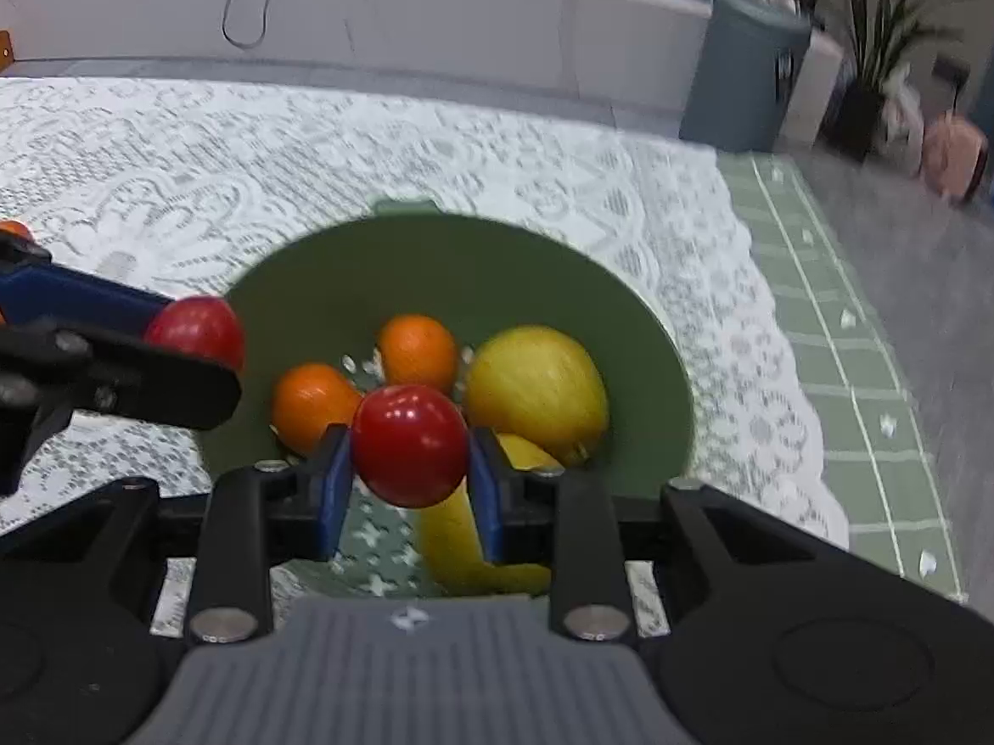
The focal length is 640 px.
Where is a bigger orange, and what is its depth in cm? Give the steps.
Location: (315, 399)
Edges: (278, 436), (340, 375)
Span in the image = √((340 − 278)² + (436 − 375)²) = 87 px
Physical span ≈ 3.9 cm
Distance from the camera = focal length × physical span ÷ span in the image = 640 × 3.9 ÷ 87 = 28.7 cm
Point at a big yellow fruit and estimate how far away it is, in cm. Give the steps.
Location: (536, 387)
Edges: (472, 360), (608, 418)
Span in the image = √((608 − 472)² + (418 − 360)²) = 148 px
Physical span ≈ 6.6 cm
Distance from the camera = focal length × physical span ÷ span in the image = 640 × 6.6 ÷ 148 = 28.5 cm
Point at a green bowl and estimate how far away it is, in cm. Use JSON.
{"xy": [319, 299], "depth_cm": 30.7}
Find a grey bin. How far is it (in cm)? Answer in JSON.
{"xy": [753, 53], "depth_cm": 118.7}
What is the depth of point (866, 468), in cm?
29.5
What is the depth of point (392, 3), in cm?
150.2
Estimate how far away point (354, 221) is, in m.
0.30
